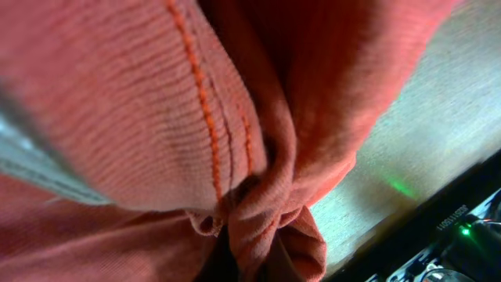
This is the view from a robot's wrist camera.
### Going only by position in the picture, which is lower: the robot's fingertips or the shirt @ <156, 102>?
the robot's fingertips

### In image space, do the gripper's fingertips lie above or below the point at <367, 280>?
above

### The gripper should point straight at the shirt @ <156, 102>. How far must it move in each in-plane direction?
left 21 mm and up 54 mm

